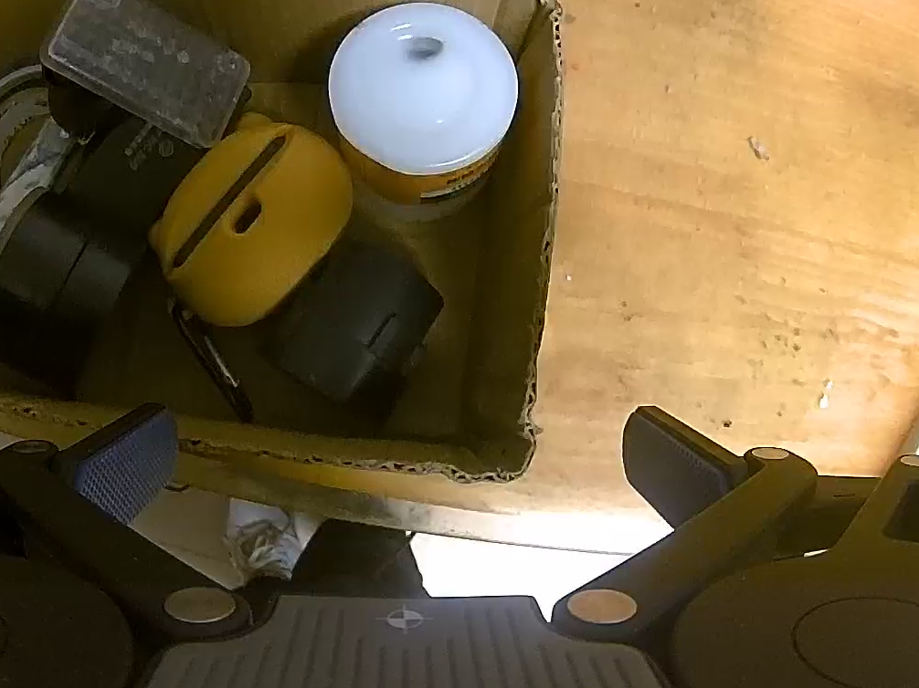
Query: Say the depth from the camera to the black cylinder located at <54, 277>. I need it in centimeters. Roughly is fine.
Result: 19 cm
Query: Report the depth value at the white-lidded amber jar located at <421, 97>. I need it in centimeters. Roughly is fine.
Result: 19 cm
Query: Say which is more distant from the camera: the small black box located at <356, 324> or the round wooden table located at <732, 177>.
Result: the round wooden table
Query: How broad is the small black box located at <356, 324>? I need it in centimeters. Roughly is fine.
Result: 5 cm
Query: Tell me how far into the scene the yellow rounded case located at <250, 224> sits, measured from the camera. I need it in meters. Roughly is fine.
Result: 0.21 m
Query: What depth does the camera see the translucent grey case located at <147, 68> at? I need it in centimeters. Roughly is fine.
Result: 20 cm
